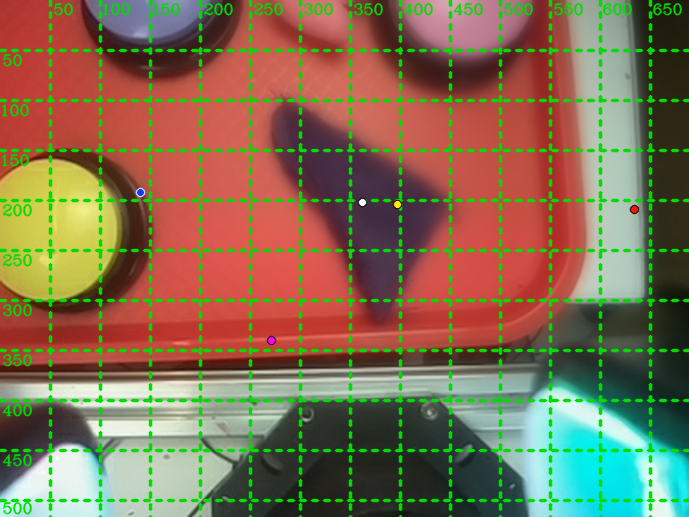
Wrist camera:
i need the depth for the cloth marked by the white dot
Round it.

About 29 cm from the camera.

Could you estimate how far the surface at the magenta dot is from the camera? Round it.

Its depth is about 29 cm.

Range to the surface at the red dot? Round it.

32 cm.

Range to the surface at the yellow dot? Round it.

Around 30 cm.

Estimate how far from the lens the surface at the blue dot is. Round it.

The surface at the blue dot sits about 30 cm away.

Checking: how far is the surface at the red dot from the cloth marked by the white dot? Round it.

Approximately 16 cm.

